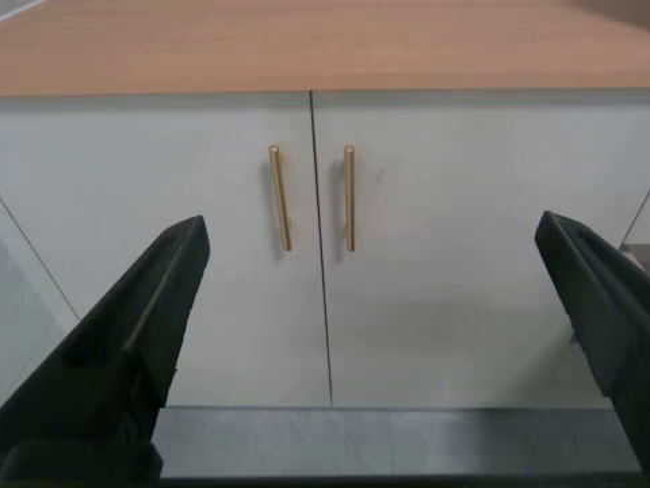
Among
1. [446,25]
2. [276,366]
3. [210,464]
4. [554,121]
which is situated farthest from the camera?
[210,464]

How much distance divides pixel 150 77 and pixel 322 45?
0.178 meters

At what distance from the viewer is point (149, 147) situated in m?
0.470

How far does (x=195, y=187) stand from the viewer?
506 millimetres

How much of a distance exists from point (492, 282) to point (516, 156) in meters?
0.207

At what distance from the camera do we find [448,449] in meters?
0.905

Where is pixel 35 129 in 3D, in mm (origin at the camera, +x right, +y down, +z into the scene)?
(-293, -116, 457)

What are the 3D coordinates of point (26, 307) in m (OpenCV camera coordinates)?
(-0.406, 0.086, 0.609)

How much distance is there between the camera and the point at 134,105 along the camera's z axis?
1.440ft

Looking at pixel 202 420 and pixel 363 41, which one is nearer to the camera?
pixel 363 41

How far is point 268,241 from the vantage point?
56.3 centimetres

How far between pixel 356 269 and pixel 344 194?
143mm

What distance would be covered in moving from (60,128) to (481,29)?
1.578 ft

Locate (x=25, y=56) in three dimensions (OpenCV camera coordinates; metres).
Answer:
(-0.309, -0.193, 0.465)

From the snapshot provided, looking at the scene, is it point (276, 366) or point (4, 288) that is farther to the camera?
point (276, 366)

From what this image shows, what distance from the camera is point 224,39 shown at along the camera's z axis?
48.8 cm

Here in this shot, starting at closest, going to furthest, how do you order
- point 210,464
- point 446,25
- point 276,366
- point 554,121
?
point 554,121 → point 446,25 → point 276,366 → point 210,464

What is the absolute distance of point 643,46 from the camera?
18.13 inches

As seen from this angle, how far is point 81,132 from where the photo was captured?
459mm

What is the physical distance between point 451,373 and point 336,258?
1.167 ft

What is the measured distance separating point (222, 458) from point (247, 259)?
551 millimetres

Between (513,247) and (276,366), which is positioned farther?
(276,366)

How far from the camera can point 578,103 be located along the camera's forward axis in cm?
43.1
